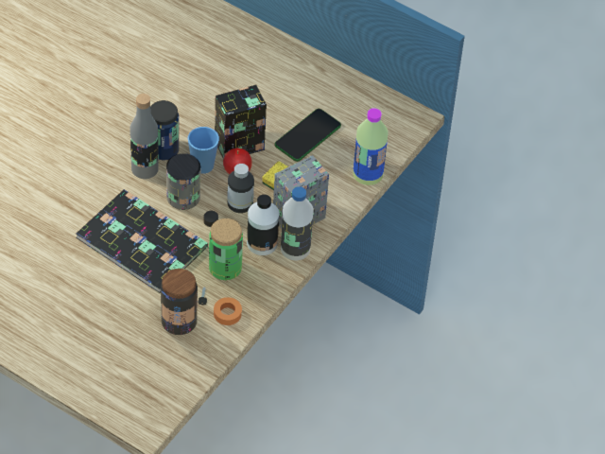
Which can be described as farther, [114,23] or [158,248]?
[114,23]

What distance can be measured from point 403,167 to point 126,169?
0.616 m

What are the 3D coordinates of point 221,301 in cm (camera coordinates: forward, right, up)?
(437.7, -16.9, -15.5)

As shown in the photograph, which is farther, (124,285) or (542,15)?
(542,15)

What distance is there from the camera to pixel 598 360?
527.8 centimetres

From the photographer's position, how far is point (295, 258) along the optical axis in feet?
14.670

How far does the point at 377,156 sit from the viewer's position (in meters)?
4.543

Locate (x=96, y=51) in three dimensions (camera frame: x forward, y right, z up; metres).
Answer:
(4.828, -0.475, 0.405)

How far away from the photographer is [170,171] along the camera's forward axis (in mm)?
4471

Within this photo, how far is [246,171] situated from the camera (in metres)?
4.472

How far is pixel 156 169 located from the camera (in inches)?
180.98

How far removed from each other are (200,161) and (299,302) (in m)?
0.873

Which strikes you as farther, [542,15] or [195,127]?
[542,15]

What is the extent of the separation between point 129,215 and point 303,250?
38.8 cm

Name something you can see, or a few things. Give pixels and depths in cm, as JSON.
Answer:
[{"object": "jar", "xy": [166, 128], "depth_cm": 454.3}, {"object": "box", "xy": [240, 120], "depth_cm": 455.2}]

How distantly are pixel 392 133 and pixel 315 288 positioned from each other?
30.80 inches

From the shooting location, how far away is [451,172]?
18.511ft

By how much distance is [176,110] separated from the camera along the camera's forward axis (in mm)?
4550
